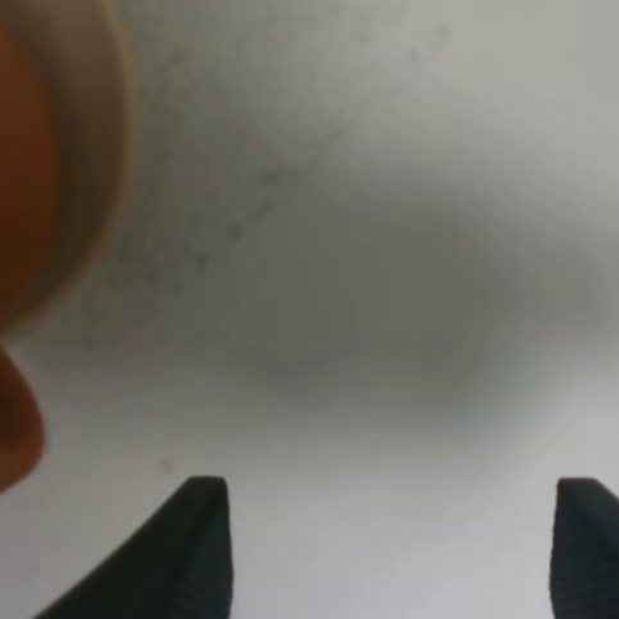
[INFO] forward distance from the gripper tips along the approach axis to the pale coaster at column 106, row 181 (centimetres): 8.1
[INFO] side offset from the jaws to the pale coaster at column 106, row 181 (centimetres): 6.6 left
